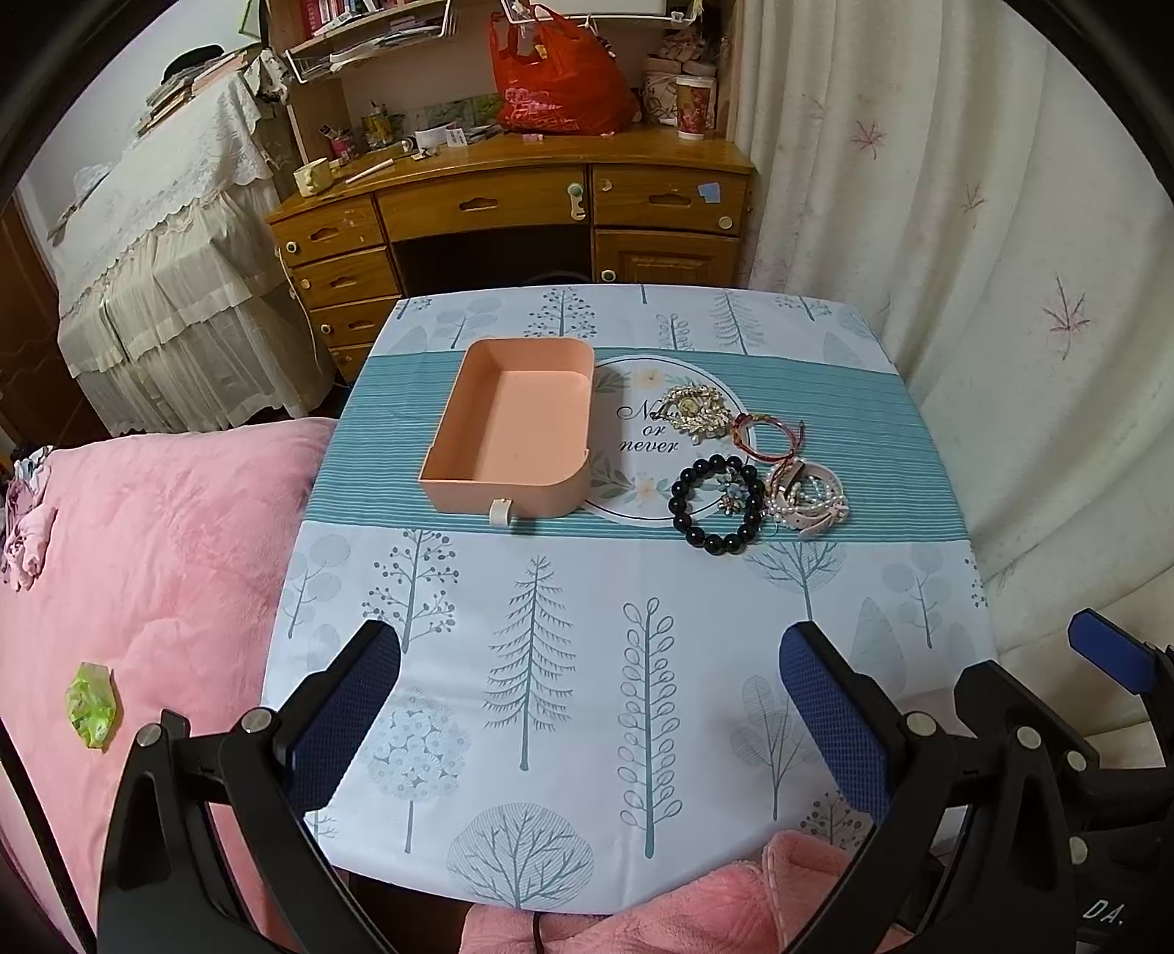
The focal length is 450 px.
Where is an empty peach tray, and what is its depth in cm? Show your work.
Pixel: (513, 430)
Opposite edges: (437, 428), (589, 432)
Span in the image = sqrt((589 - 437)^2 + (432 - 428)^2) = 152 px
True span: about 13.9 cm
Depth = focal length * true span / span in the image = 450 * 13.9 / 152 = 41.2 cm
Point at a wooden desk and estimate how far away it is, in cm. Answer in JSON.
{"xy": [513, 213], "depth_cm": 85.1}
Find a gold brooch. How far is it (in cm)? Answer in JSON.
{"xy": [694, 412], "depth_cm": 42.3}
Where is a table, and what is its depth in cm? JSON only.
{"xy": [587, 696], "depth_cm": 29.7}
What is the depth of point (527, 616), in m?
0.331
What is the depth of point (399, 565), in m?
0.356
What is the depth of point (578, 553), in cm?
35.6
